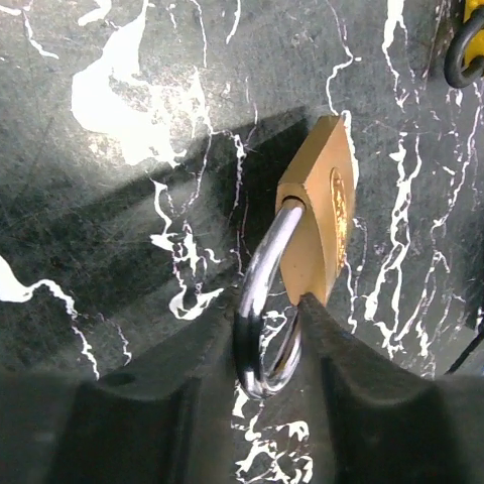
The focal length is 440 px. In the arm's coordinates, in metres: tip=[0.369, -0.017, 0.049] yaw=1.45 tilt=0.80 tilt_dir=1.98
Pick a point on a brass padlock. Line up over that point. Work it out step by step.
Brass padlock: at (303, 246)
Going straight down, the gripper lands at: (214, 262)
Gap right in the image ≈ 0.019 m
Gap up in the image ≈ 0.011 m
Image right, in the arm's axes = (cos(yaw), sin(yaw)) = (cos(1.45), sin(1.45)) = (0.121, 0.993)
Image up, in the arm's axes = (-sin(yaw), cos(yaw)) = (-0.993, 0.121)
Move = gap right · image right + gap up · image up = 0.019 · (0.121, 0.993) + 0.011 · (-0.993, 0.121) = (-0.009, 0.020) m
Target = tip + move = (0.369, -0.017) + (-0.009, 0.020) = (0.360, 0.003) m
Distance to move = √((-0.009)² + 0.020²) = 0.022 m
Lined up before the move (within 0.02 m)? 0.022 ≥ 0.02, so no
